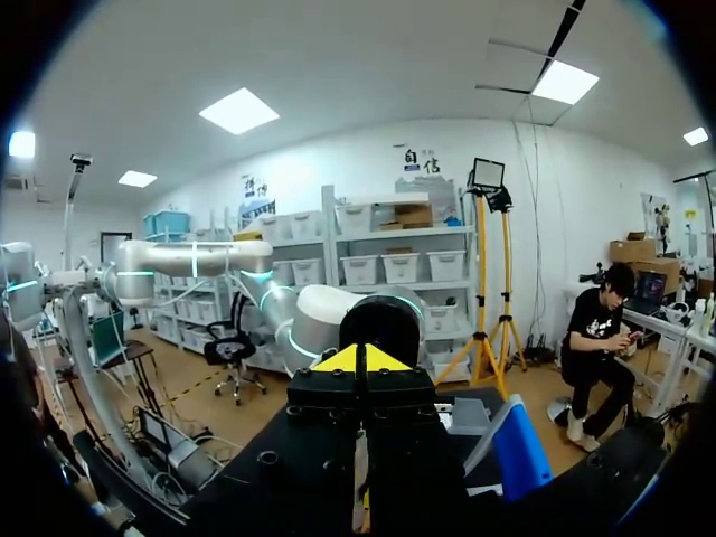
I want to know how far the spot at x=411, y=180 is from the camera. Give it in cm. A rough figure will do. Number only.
224
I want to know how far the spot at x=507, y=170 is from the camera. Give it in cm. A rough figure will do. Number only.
200
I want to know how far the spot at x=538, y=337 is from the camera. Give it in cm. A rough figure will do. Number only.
197
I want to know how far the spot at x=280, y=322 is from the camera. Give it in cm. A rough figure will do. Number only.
43
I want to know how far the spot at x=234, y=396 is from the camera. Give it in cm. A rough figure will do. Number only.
167
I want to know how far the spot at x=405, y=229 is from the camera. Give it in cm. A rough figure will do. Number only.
176
